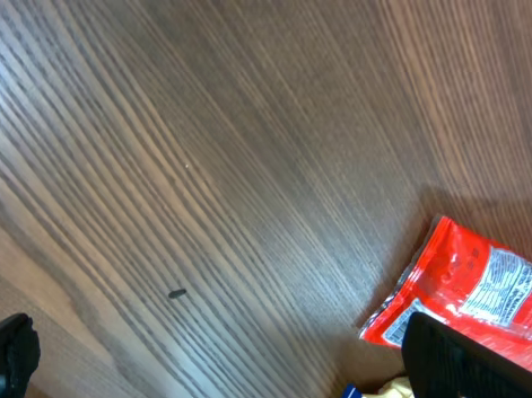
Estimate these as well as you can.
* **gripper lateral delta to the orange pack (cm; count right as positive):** 16.3
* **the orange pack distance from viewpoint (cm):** 23.8
